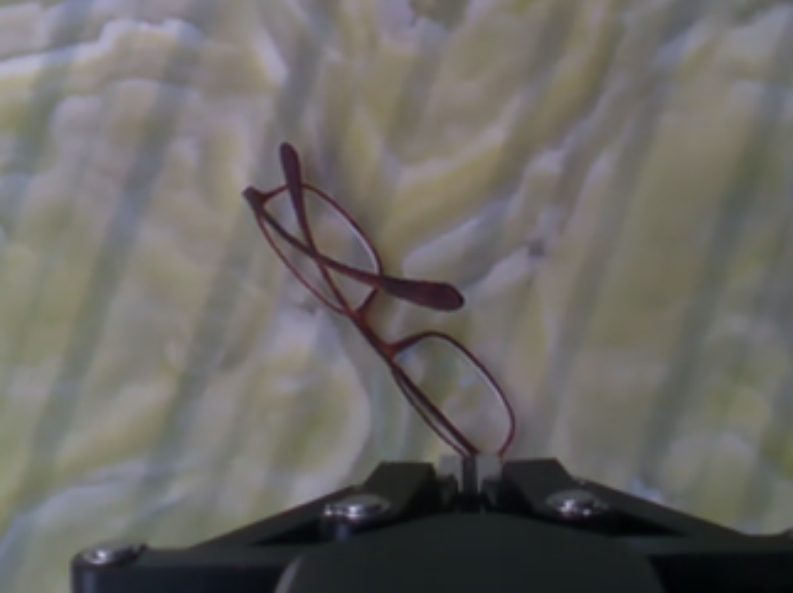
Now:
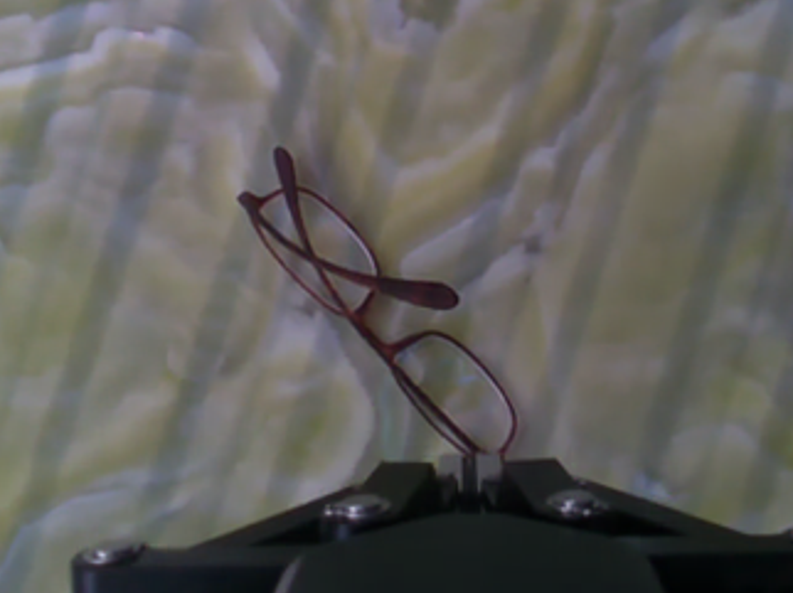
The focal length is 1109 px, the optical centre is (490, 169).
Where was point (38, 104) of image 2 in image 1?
[44, 93]
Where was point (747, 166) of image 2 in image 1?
[753, 175]
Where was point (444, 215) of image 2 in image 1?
[449, 215]
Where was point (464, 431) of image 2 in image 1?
[462, 433]
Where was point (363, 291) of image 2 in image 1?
[365, 289]
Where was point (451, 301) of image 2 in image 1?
[456, 302]
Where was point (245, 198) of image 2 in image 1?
[249, 193]
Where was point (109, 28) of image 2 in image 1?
[118, 19]
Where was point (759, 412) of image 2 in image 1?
[758, 421]
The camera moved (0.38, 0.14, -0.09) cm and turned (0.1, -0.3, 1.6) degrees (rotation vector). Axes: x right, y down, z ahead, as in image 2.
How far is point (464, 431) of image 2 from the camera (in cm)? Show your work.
In image 1: (462, 433)
Lens distortion: small
Without the rotation = (462, 433) rotated by (-0.1, 0.3, -1.6) degrees = (475, 436)
Shift in x = 475 - 464 = 11 px
Pixels from centre = 475 - 490 = -15 px
Depth = (focal length * move right - pixels from centre * move ahead) / shift = (1109 * 0.38 - (-15) * (-0.09)) / 11 = (421.42 - 1.35) / 11 = 420.07 / 11 = 38.2 cm
